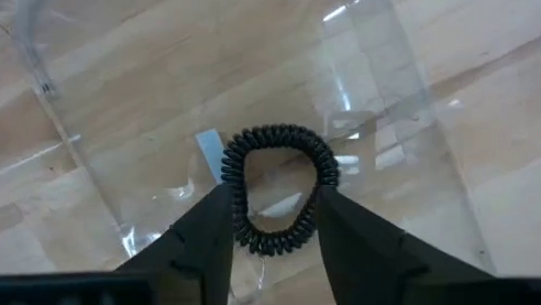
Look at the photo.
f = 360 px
Q: What depth would a depth sensor at the camera report for the spot at pixel column 396, row 197?
A: 176 mm or so.
Q: Give me the depth of the spot at pixel column 100, row 69.
A: Looks like 159 mm.
Q: From the spot at pixel column 486, row 43, how far is the spot at pixel column 396, row 197?
A: Estimated: 81 mm.
Q: Camera distance of the spot at pixel column 40, row 23?
A: Its depth is about 153 mm.
